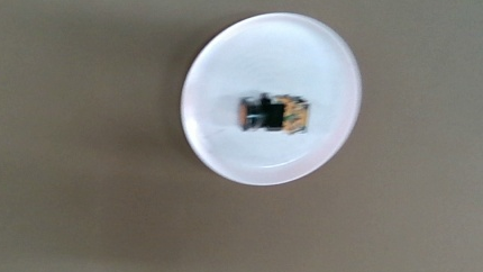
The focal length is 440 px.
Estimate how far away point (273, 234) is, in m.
0.543
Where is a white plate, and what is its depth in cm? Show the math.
Location: (274, 54)
Edges: (181, 99), (360, 99)
Size in the image = 360 - 181 = 179 px
True size ~ 18.8 cm
Distance from the camera = focal length * true size / size in the image = 440 * 18.8 / 179 = 46.2 cm
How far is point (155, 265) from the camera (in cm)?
55.3
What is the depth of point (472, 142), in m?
0.504
